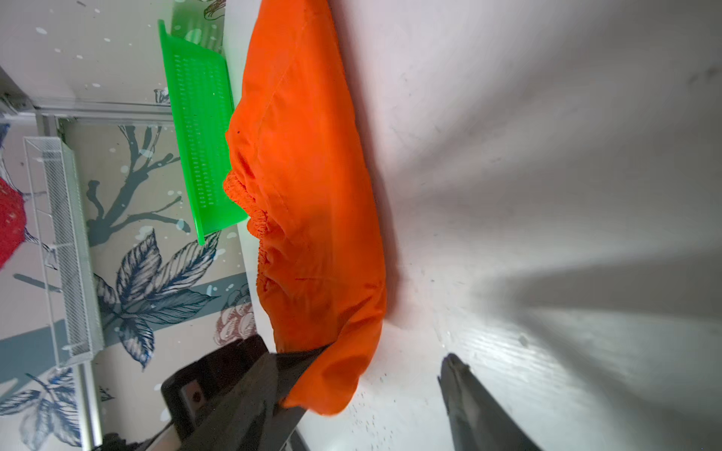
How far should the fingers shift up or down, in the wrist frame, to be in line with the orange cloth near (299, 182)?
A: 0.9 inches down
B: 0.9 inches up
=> B
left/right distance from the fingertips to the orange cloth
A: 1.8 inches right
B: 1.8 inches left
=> B
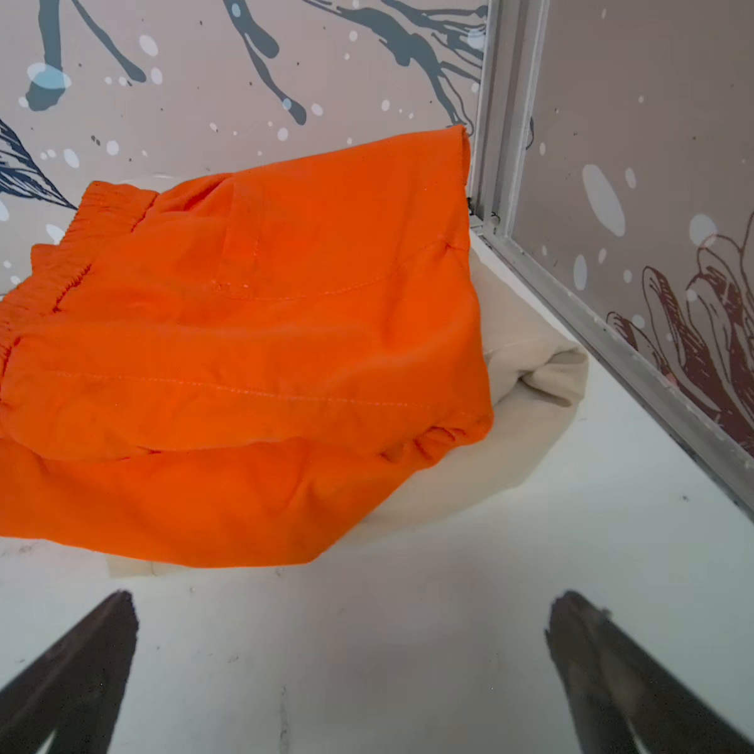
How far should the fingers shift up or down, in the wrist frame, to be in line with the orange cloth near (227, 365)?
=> 0.5 inches up
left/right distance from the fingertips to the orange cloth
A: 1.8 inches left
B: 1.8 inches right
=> A
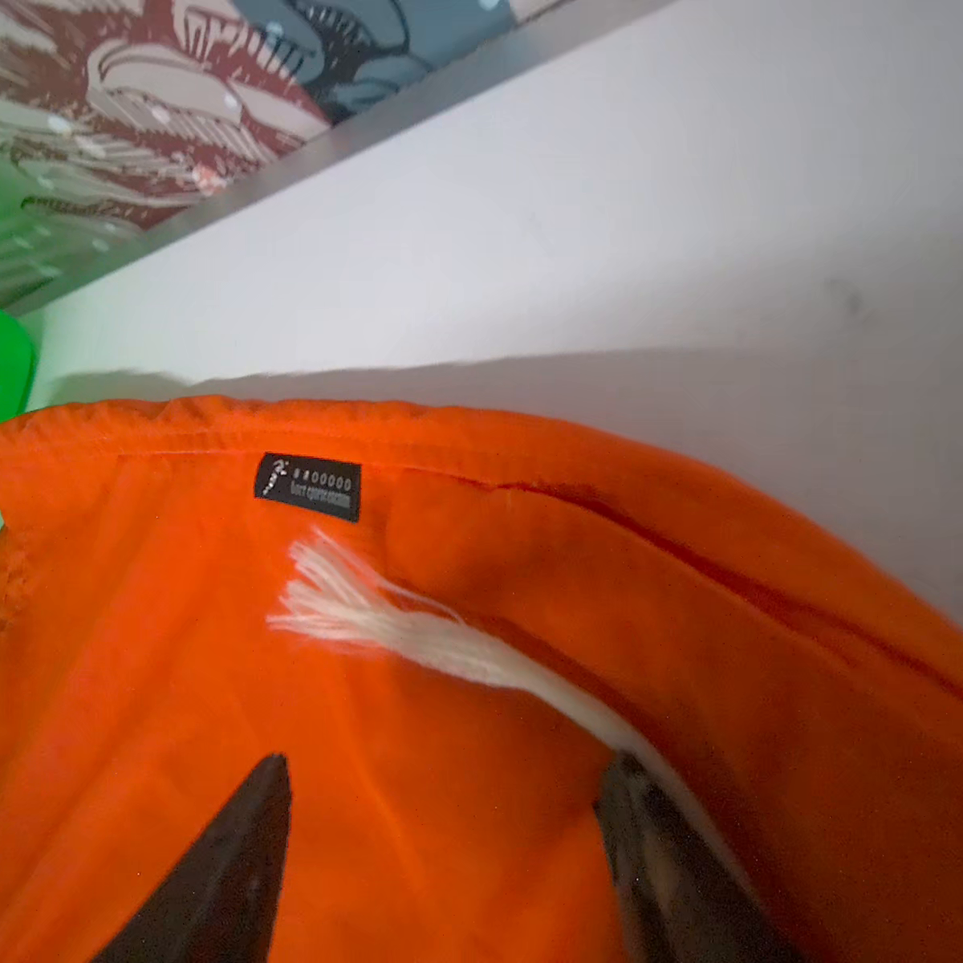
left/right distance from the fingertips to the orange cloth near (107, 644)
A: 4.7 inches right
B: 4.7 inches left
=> B
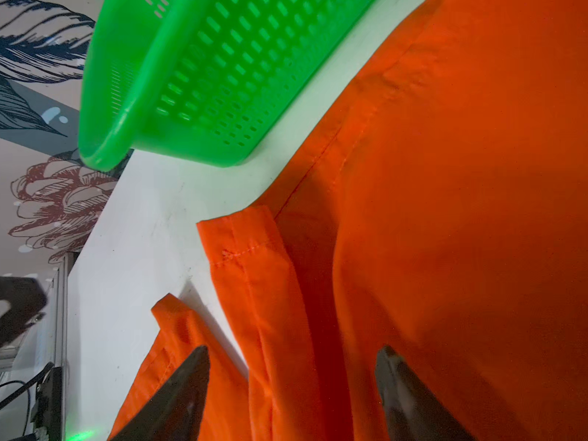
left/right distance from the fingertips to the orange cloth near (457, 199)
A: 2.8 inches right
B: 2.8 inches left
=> A
